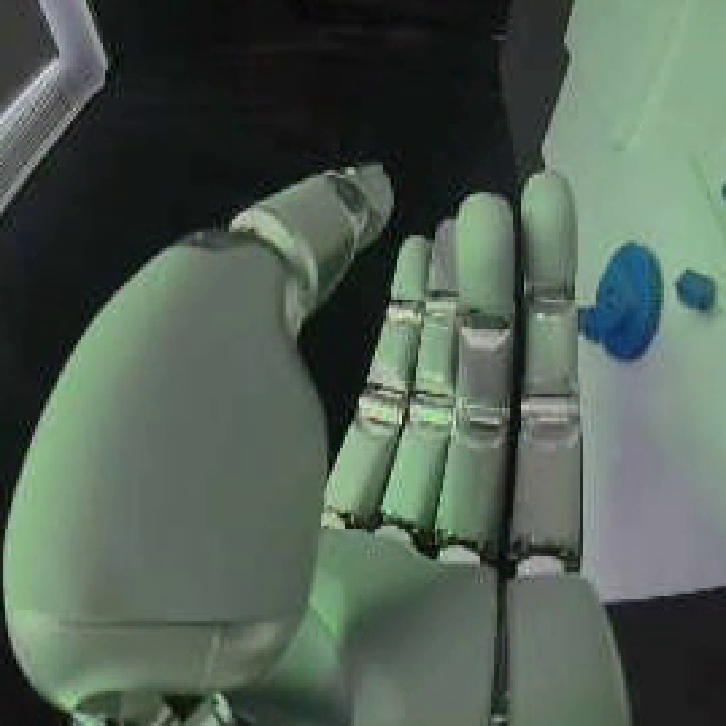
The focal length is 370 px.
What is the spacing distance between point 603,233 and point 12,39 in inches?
69.18

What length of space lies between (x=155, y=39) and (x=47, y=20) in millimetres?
477

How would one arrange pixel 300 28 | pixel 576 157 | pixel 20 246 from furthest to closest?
1. pixel 300 28
2. pixel 20 246
3. pixel 576 157

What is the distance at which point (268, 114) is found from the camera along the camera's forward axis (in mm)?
990

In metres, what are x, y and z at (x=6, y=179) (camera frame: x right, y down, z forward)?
(-1.201, -0.480, 0.786)

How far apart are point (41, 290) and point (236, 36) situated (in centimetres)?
101.7

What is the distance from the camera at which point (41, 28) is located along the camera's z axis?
0.795m

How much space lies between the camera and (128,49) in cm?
112.6

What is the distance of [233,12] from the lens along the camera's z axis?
1029mm

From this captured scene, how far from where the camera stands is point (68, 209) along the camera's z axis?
83.6 cm

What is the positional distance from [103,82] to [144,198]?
79.9 cm

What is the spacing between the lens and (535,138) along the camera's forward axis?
1.423 feet

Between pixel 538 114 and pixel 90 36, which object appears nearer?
pixel 538 114

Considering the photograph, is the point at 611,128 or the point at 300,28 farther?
the point at 300,28

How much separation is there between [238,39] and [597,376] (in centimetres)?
145.7

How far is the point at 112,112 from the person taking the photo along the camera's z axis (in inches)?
40.21

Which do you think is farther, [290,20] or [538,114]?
[290,20]

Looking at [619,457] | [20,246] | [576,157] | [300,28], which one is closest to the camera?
[619,457]

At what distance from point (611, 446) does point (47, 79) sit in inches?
68.51

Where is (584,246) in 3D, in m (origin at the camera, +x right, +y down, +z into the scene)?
(0.203, -0.077, 0.295)

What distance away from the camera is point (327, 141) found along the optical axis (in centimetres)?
93.5

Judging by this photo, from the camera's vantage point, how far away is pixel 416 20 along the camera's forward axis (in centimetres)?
99.7

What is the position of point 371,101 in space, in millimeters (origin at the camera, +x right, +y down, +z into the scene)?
(41, -635, 1003)
